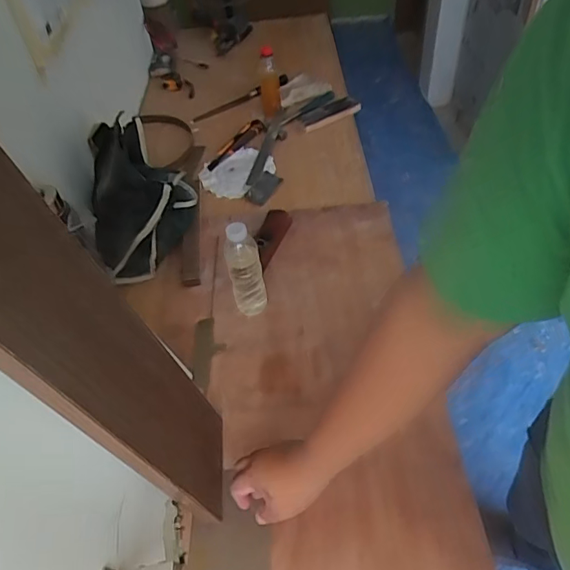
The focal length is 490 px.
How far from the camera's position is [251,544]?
62.9 centimetres

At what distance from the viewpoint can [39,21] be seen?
83.9 cm

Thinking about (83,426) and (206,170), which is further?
(206,170)

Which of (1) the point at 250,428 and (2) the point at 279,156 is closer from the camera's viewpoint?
(1) the point at 250,428

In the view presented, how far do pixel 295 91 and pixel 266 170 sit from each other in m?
0.31

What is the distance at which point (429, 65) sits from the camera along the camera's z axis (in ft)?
7.24

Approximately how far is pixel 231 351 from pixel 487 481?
848 millimetres

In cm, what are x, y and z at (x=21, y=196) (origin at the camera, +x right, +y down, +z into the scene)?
(-21.6, -7.3, 40.2)

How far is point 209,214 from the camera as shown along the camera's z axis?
1.07 m

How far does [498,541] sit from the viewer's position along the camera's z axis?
1105 millimetres

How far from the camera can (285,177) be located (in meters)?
1.14

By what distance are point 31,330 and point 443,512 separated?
54.4cm

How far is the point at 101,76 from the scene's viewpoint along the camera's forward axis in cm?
111.7

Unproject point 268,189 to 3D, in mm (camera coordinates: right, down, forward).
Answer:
(-39, -227, 1162)

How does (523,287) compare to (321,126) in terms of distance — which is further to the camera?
(321,126)

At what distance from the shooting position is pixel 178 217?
1.00 meters

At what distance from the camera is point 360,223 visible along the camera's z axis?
102.2cm

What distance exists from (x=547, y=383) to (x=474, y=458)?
0.958 ft

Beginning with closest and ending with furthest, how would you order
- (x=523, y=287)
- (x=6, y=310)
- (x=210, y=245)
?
1. (x=523, y=287)
2. (x=6, y=310)
3. (x=210, y=245)

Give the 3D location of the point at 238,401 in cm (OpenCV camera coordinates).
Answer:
(-7.2, 18.1, 76.7)

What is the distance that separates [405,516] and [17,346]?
516mm

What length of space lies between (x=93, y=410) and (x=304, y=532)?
351 millimetres

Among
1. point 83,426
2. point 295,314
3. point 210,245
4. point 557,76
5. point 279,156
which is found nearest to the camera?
point 557,76
